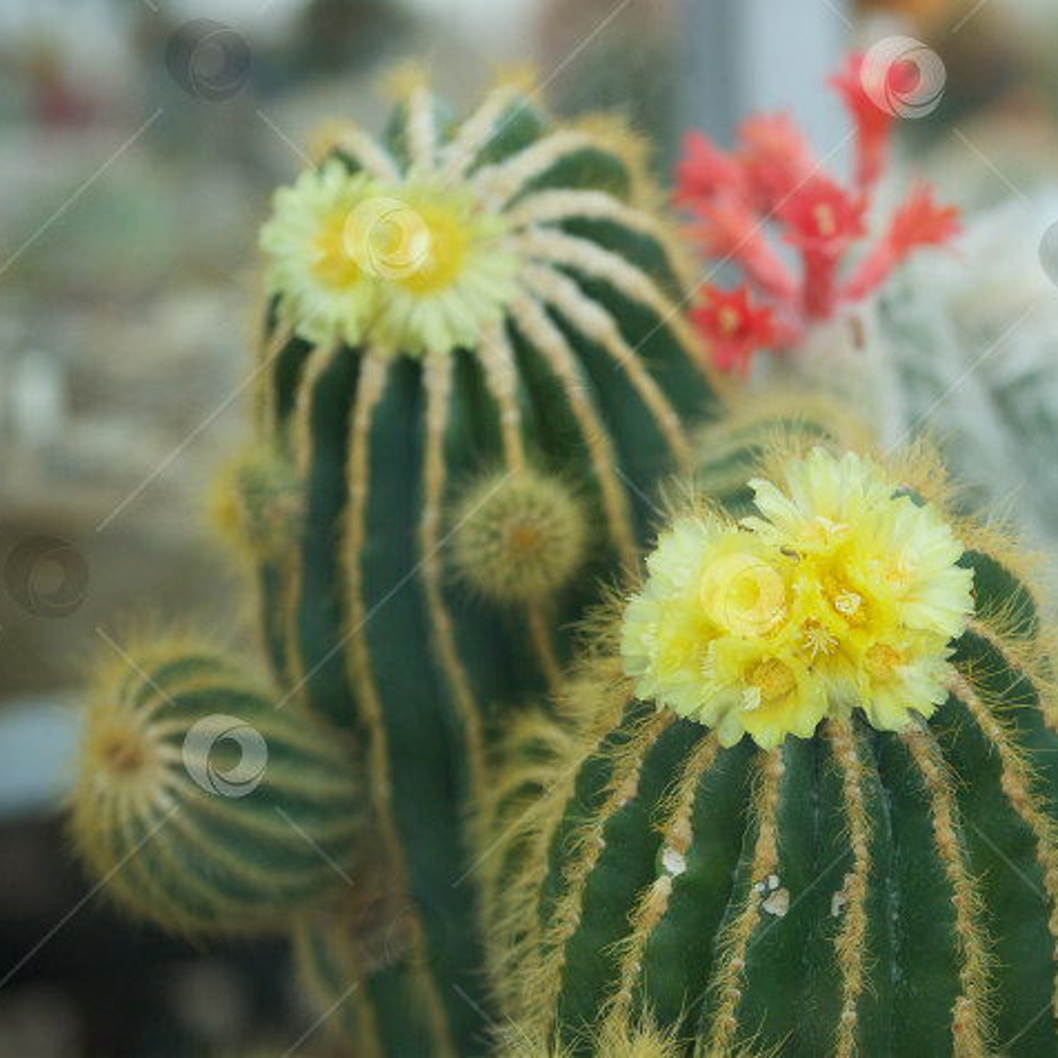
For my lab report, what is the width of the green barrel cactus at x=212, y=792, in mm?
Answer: 67 millimetres
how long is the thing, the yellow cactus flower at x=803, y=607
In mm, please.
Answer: 74 millimetres
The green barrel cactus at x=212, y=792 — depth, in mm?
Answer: 609 millimetres
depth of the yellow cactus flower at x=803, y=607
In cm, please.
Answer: 51 centimetres
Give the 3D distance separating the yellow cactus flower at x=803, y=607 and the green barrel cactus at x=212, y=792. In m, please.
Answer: 0.19 metres
